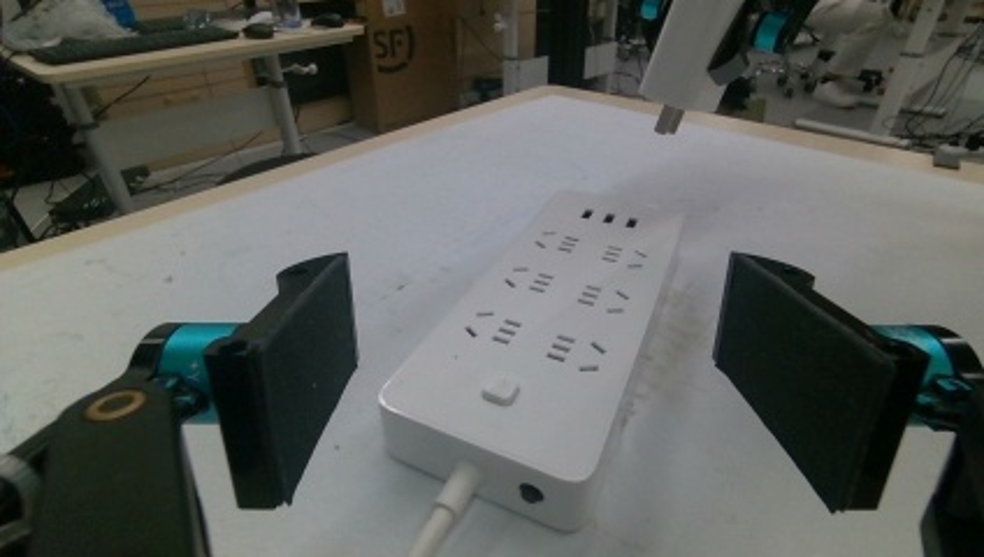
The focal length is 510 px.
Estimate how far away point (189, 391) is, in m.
0.073
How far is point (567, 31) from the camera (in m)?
1.403
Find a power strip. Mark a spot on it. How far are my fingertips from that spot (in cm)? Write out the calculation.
Where the fingertips would meet: pixel (535, 312), depth ≈ 11.4 cm
Power strip: pixel (504, 395), depth ≈ 18.9 cm
Forward = object depth − fingertip depth = 18.9 − 11.4 = 7.5 cm
Right of the fingertips ≈ -0.5 cm
Down from the fingertips ≈ 3.6 cm
Distance = √(forward² + right² + down²) = √(7.5² + (-0.5)² + 3.6²) = 8.3 cm
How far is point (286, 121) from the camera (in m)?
1.783
